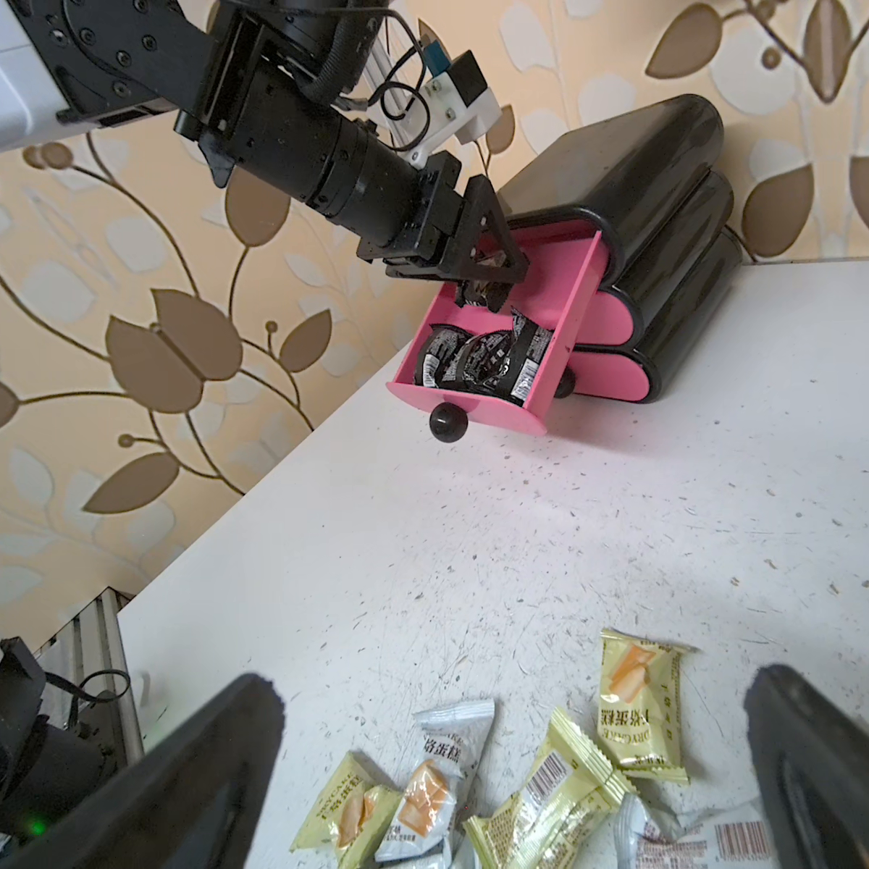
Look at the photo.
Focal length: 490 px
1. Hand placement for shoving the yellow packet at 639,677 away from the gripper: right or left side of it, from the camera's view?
Left
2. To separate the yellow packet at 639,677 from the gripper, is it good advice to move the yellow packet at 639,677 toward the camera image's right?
Yes
